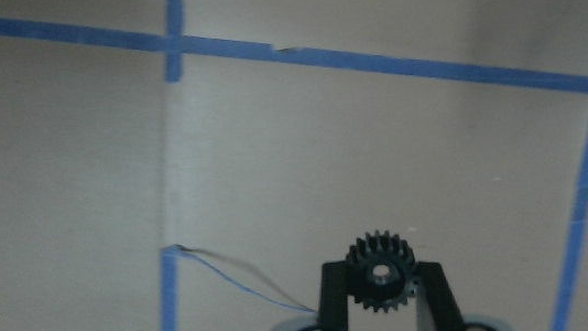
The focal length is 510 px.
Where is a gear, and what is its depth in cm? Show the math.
Position in the image: (381, 264)
Edge pixels: (380, 234), (380, 308)
Apparent size = 308 - 234 = 74 px
True size ~ 2.2 cm
Distance from the camera = focal length * true size / apparent size = 510 * 2.2 / 74 = 15.2 cm
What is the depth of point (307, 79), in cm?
29.2
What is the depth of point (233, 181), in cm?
30.4
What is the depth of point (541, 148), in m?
0.30
